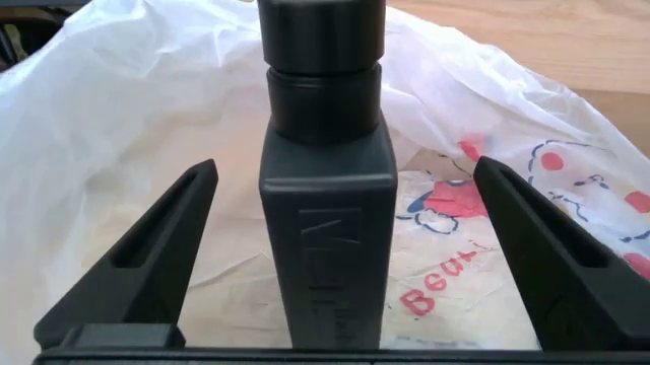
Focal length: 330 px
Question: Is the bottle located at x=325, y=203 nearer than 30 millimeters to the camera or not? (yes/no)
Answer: no

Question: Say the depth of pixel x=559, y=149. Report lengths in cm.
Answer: 18.7 centimeters

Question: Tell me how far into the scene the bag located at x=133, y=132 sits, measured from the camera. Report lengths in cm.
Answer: 15.1 centimeters

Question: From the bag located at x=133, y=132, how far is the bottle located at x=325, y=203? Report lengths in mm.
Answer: 117 millimeters

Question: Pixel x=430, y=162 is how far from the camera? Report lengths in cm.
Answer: 24.0 centimeters

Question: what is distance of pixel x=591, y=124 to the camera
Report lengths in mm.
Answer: 175 millimeters

